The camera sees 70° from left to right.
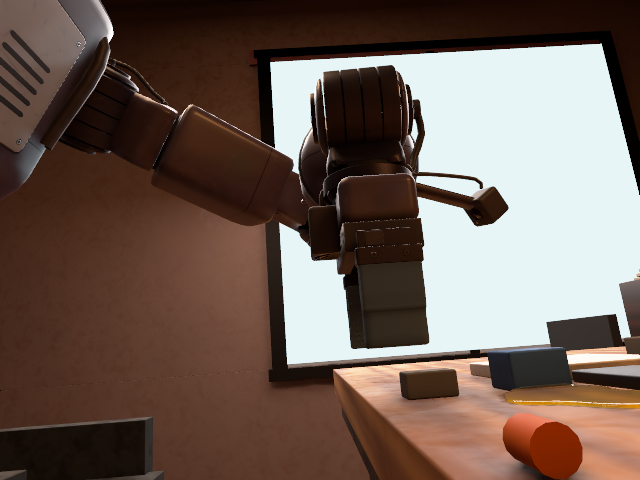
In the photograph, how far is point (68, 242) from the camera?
2.499 m

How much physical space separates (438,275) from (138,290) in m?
1.613

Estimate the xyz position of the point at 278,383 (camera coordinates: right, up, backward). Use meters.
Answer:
(-0.213, -0.738, -2.345)

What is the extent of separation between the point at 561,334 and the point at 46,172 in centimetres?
270.9

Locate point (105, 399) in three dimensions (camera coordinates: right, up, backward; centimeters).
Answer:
(-108.8, -80.9, -231.3)

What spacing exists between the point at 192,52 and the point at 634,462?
9.976 ft

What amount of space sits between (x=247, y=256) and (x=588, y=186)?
196.4cm

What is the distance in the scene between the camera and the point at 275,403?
7.618 feet

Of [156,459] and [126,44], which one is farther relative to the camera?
[126,44]

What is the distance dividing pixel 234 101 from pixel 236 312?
4.089 feet

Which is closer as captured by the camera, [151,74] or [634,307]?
[634,307]

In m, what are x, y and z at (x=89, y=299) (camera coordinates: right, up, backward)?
(-1.227, -0.317, -2.429)

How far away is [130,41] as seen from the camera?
110.22 inches

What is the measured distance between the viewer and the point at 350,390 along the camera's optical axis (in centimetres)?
52.1

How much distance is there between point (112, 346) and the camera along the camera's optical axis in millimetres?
2374

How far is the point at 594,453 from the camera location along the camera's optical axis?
159mm

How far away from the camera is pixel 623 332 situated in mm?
2401

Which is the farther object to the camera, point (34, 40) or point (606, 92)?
point (606, 92)

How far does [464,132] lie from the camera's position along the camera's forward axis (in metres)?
2.656

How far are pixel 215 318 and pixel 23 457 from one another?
1.291 m

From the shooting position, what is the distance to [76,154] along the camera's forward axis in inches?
103.16

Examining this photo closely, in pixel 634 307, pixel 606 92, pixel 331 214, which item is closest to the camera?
pixel 331 214

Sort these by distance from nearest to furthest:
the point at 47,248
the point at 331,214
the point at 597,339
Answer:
the point at 331,214
the point at 597,339
the point at 47,248
